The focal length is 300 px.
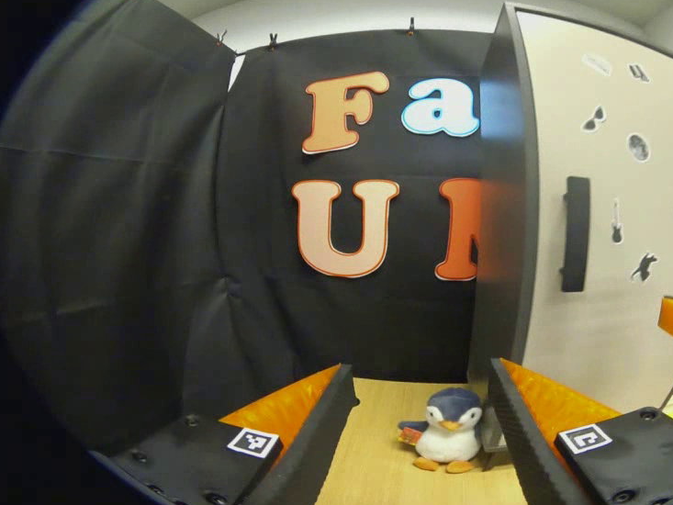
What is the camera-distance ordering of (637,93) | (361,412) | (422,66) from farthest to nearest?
(422,66)
(361,412)
(637,93)

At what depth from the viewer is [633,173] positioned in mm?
210

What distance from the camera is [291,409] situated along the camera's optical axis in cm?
10.9

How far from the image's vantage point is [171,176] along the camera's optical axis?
0.75 metres

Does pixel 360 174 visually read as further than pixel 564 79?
Yes

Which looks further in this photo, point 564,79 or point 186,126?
point 186,126

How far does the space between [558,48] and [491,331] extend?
1.764ft

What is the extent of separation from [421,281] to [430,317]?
0.12 m

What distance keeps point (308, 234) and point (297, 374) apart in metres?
0.59

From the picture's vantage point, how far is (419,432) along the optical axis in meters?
0.45

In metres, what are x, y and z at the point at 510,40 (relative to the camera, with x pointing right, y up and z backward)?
(0.222, 0.349, -0.259)

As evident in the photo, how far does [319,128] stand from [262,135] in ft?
0.69

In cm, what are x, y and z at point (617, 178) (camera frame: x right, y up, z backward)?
(33.1, 10.0, -22.1)

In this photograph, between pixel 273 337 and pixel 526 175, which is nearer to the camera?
pixel 526 175

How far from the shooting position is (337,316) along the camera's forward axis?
2.913 feet

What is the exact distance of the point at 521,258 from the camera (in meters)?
0.31

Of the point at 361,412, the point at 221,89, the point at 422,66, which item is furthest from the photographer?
the point at 221,89

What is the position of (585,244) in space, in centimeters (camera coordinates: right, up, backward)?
(26.0, 0.5, -22.9)

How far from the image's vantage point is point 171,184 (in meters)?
0.75

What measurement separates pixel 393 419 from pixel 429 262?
1.633 ft

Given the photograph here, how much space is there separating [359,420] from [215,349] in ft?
1.66

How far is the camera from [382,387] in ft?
2.61

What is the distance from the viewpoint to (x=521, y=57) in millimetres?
251
